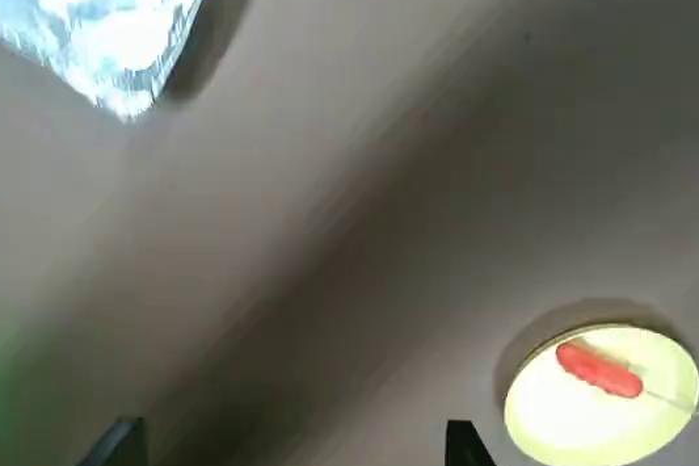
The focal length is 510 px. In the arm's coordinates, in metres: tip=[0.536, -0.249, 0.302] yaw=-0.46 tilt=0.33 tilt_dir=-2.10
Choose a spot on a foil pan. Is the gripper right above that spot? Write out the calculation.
Foil pan: at (101, 11)
Where the gripper would land: (330, 164)
Error right in the picture ≈ -0.168 m
Error up in the picture ≈ 0.120 m
Picture right, in the arm's axes = (cos(yaw), sin(yaw)) = (cos(-0.46), sin(-0.46)) = (0.896, -0.444)
Picture up, in the arm's axes = (-sin(yaw), cos(yaw)) = (0.444, 0.896)
Move = error right × picture right + error up × picture up = -0.168 × (0.896, -0.444) + 0.120 × (0.444, 0.896) = (-0.097, 0.182) m
Target = tip + move = (0.536, -0.249) + (-0.097, 0.182) = (0.439, -0.067) m
Length of the move = √((-0.097)² + 0.182²) = 0.206 m
Lined up (within 0.02 m)? 0.206 ≥ 0.02, so no
